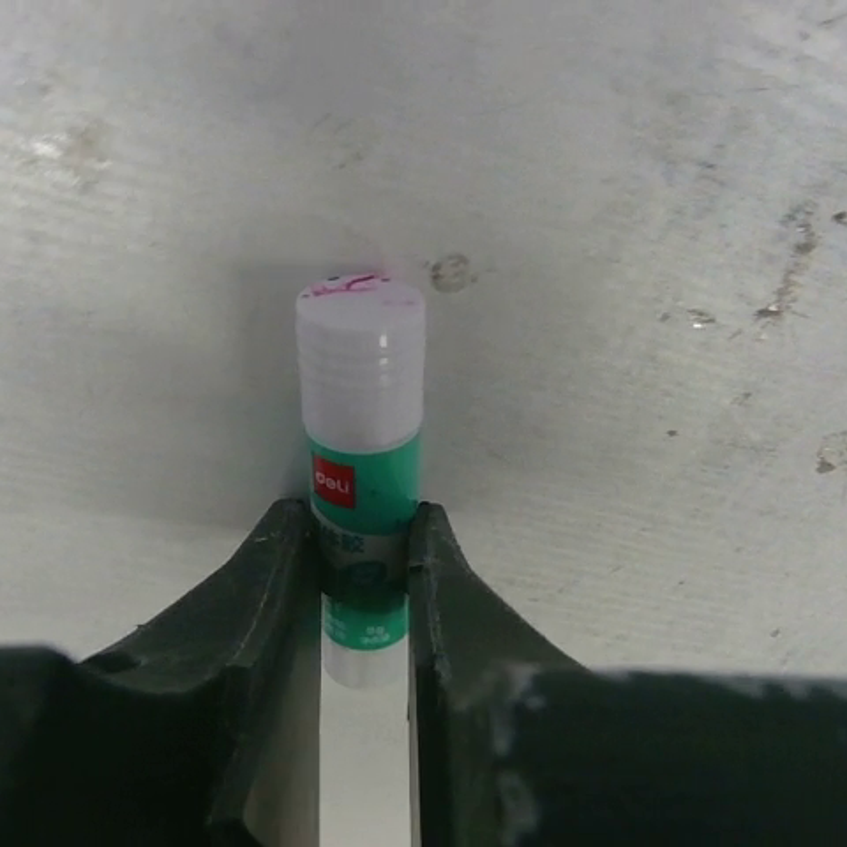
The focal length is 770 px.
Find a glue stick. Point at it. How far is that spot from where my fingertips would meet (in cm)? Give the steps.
Where the fingertips would meet: pixel (364, 519), depth: about 14.9 cm
Glue stick: pixel (360, 313), depth: about 11.4 cm
Ahead = object depth - fingertip depth = 11.4 - 14.9 = -3.5 cm
Right of the fingertips: about 0.1 cm
Down from the fingertips: about -3.5 cm
Straight-line distance = sqrt(ahead^2 + right^2 + down^2) = sqrt((-3.5)^2 + 0.1^2 + (-3.5)^2) = 5.0 cm
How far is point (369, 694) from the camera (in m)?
0.186
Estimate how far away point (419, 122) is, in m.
0.113
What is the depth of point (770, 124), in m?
0.119
